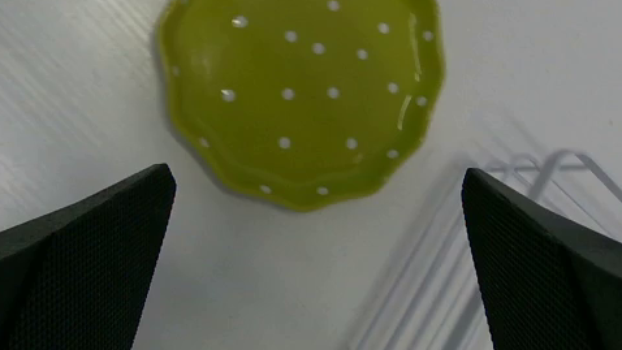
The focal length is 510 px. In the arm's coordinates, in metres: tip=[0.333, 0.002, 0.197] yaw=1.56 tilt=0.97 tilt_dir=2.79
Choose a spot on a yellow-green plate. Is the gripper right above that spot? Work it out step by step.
Yellow-green plate: pixel (301, 52)
Spot straight below the gripper: (202, 145)
Offset right in the picture ~ 0.063 m
Offset up in the picture ~ 0.060 m
Picture right, in the arm's axes = (cos(yaw), sin(yaw)) = (cos(1.56), sin(1.56)) = (0.011, 1.000)
Picture up, in the arm's axes = (-sin(yaw), cos(yaw)) = (-1.000, 0.011)
Move = offset right * picture right + offset up * picture up = 0.063 * (0.011, 1.000) + 0.060 * (-1.000, 0.011) = (-0.059, 0.064) m
Target = tip + move = (0.333, 0.002) + (-0.059, 0.064) = (0.274, 0.066) m
Distance to move = sqrt((-0.059)**2 + 0.064**2) = 0.087 m
Lined up (within 0.02 m)? 0.087 >= 0.02, so no
